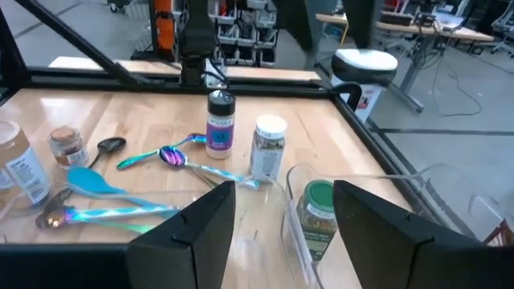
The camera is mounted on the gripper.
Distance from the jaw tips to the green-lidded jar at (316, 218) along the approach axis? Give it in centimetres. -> 13.0
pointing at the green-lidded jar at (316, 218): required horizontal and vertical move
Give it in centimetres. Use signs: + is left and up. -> -5.0, -11.0
